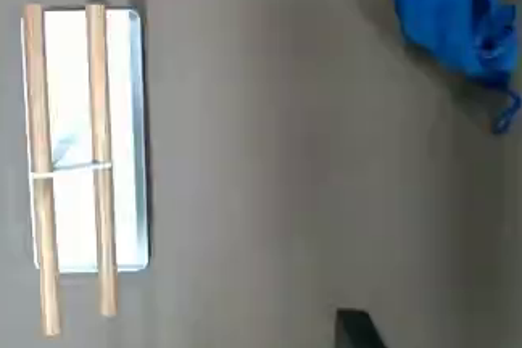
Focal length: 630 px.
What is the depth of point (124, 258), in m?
0.579
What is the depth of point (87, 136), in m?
0.569
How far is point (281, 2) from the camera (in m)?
0.563
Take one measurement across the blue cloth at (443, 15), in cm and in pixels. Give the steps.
Physical size ≈ 10.7 cm
Endpoints: (398, 17), (516, 14)
Apparent size = sqrt((516 - 398)^2 + (17 - 14)^2) = 118 px
